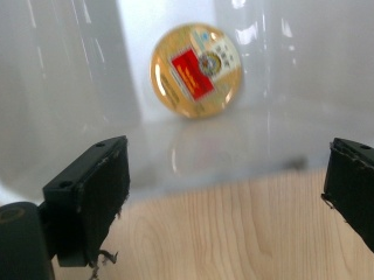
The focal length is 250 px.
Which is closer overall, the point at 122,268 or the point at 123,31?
the point at 123,31

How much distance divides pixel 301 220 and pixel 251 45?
0.188 meters

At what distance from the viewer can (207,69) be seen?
0.611 ft

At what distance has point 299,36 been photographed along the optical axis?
0.209 meters

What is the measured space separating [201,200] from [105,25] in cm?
17.6

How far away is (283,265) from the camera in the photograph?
0.924 feet

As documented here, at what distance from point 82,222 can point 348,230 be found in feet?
1.013

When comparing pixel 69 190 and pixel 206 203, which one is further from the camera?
pixel 206 203

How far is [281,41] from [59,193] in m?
0.214

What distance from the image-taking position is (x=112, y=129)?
0.226 m

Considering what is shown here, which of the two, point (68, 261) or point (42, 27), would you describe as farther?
point (42, 27)

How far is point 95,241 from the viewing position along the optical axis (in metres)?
0.073

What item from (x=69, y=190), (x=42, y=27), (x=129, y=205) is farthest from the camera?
(x=129, y=205)

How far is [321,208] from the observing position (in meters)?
0.265

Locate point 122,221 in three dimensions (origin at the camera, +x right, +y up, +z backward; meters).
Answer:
(-0.062, -0.078, -0.249)

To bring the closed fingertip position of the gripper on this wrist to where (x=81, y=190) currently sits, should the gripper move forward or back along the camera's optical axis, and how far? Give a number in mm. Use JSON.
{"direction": "back", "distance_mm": 46}

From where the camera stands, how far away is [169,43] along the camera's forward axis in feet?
0.595

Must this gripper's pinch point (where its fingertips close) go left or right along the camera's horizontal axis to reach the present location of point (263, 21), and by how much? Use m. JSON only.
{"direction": "right", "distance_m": 0.050}

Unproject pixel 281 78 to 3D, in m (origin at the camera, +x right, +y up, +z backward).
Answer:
(0.084, 0.055, -0.222)

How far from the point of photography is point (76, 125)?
0.221 meters

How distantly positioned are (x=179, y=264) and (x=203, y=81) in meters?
0.194

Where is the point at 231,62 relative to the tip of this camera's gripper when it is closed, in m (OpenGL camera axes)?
(0.018, 0.064, -0.074)

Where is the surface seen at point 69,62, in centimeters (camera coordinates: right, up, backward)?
(-9.5, 6.3, -21.1)

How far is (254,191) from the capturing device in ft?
0.831

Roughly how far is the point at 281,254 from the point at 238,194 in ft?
0.310

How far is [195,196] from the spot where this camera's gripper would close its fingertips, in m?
0.146

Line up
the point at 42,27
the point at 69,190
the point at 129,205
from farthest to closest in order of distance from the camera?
the point at 129,205 → the point at 42,27 → the point at 69,190
